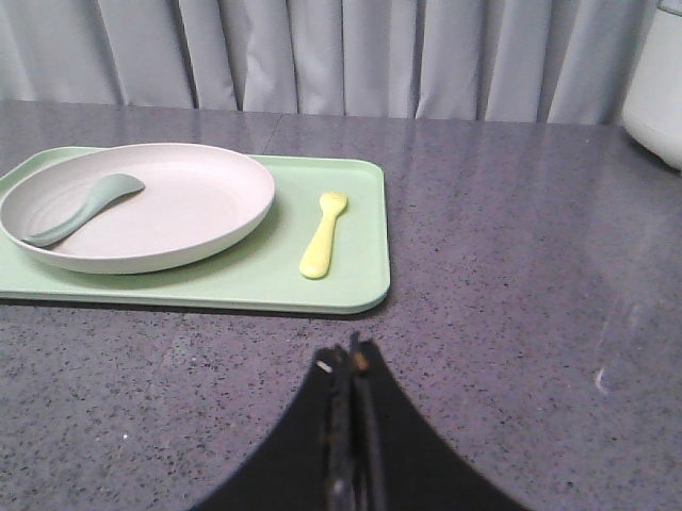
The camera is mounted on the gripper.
Q: Would you say the point at (158, 365) sits under 200 millimeters away from the camera? Answer in JSON.
A: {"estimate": false}
Q: Tell me whether the point at (141, 373) is closer to the camera than the point at (324, 251). Answer in JSON.
A: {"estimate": true}
Q: Tell me if the point at (310, 186) is nearer to the camera than 1000 millimeters. Answer in JSON.
A: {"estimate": true}
Q: Give an estimate of the distance between the point at (637, 212) and the point at (141, 373). Report lengths in millimetres. Answer in JSON.
A: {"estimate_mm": 475}
Q: what is distance of the point at (491, 22) to the camera
Report lengths in millimetres. Answer in JSON.
A: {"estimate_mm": 698}
Q: How far from the camera would you say the point at (215, 134) is? Report lengths in millimetres. Answer in JSON.
A: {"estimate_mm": 686}
Q: Using depth, how far is the point at (491, 22) from the point at (158, 365)? Report lengths in millimetres. Answer in JSON.
A: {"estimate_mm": 609}
Q: What's the z-distance of the point at (637, 212) from the camera? Report lengths in millimetres. Answer in JSON.
A: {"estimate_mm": 523}
